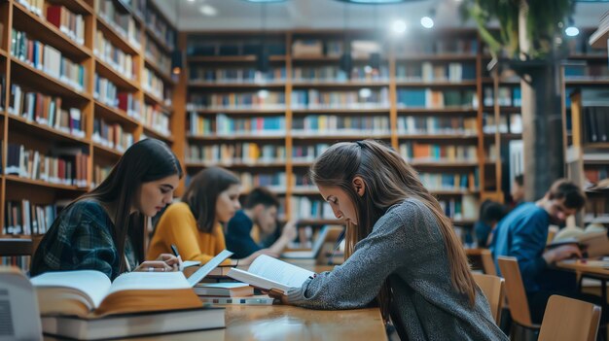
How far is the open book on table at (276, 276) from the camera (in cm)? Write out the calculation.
Endpoints: (227, 274), (314, 273)
True span ≈ 23.0 cm
Apparent span = √((314 − 227)² + (274 − 273)²) = 87 px
Focal length ≈ 650 px
Depth = focal length × true span ÷ apparent span = 650 × 23.0 ÷ 87 = 171.8 cm
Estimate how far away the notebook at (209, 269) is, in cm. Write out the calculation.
Endpoints: (189, 284), (228, 250)
True span ≈ 11.6 cm
Apparent span = √((228 − 189)² + (284 − 250)²) = 52 px
Depth = focal length × true span ÷ apparent span = 650 × 11.6 ÷ 52 = 145.0 cm
